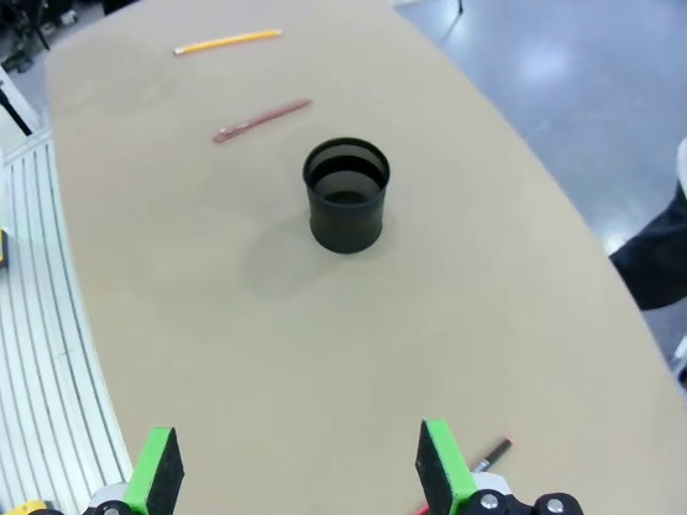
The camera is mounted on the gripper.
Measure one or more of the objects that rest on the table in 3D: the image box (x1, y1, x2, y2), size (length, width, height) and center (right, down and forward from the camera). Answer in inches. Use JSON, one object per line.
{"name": "black pen cup", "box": [303, 137, 390, 253], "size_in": [3.5, 3.3, 3.8], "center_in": [0.2, -2.4, 18.5]}

